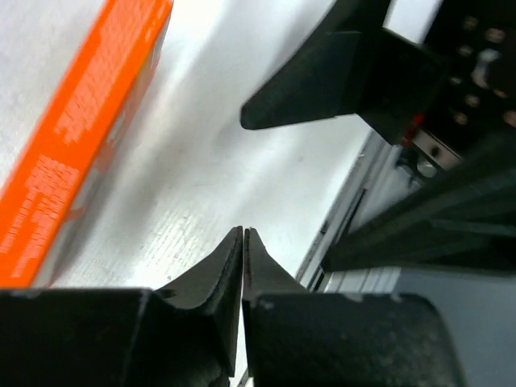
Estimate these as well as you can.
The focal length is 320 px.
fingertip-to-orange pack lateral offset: left 8.4 cm
